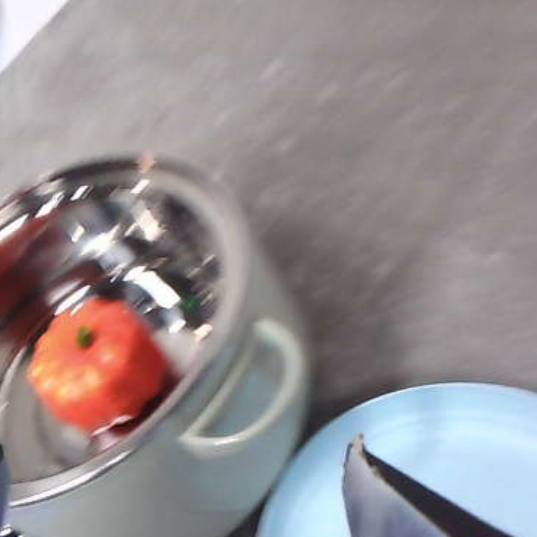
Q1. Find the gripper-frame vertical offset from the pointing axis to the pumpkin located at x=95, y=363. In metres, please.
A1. It's 0.077 metres down.

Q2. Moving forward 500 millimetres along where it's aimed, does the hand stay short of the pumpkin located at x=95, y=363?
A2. No

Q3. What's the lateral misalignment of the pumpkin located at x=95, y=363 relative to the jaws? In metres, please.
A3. 0.045 metres left, approximately.

